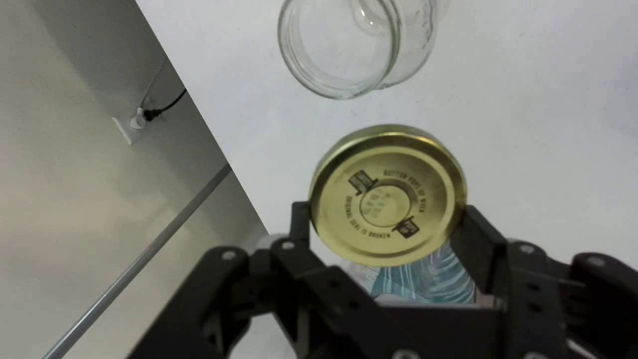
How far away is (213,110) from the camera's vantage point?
46.3cm

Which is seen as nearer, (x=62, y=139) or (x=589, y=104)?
(x=589, y=104)

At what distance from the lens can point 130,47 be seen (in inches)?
34.54

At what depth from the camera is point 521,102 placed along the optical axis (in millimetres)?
325

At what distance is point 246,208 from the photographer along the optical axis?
121.4 cm

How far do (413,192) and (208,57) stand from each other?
0.346m

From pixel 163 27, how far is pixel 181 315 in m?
0.414

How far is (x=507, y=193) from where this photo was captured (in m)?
0.382

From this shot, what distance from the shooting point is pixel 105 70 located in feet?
2.721

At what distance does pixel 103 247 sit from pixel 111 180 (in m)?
0.154

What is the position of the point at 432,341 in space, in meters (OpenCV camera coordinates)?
(0.026, 0.036, 0.083)

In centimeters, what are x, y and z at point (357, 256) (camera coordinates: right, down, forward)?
(1.7, 3.4, 16.4)

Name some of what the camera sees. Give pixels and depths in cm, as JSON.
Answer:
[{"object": "flat gold disc", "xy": [386, 194], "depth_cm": 15.2}]

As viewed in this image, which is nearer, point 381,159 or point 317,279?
point 317,279

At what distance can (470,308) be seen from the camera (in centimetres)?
9.6

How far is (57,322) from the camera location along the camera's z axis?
29.59 inches

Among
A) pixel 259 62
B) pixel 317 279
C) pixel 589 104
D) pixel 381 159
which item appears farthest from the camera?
pixel 259 62

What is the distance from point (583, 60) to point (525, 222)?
0.573ft
